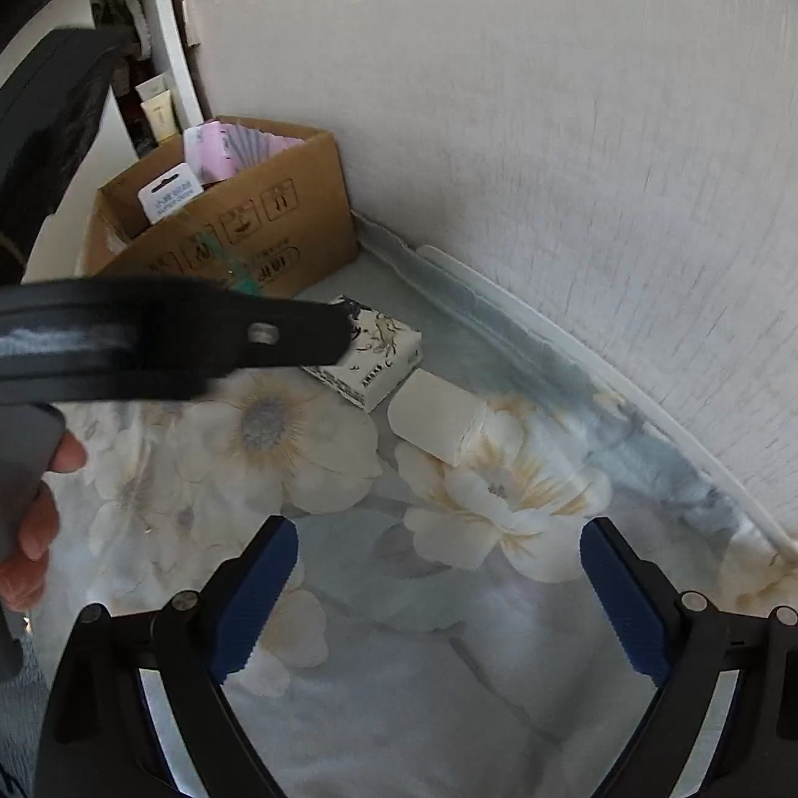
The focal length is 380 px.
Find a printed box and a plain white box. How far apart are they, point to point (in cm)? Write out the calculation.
Printed box: pixel (378, 363), depth ≈ 23.6 cm
Plain white box: pixel (436, 424), depth ≈ 23.5 cm
Difference across the image ≈ 5.4 cm
Depth difference = 23.6 - 23.5 = 0.1 cm
Straight-line distance = √(difference across the image² + depth difference²) = √(5.4² + 0.1²) = 5.4 cm
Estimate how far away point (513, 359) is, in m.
0.251
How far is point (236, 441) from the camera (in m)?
0.236
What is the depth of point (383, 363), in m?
0.236
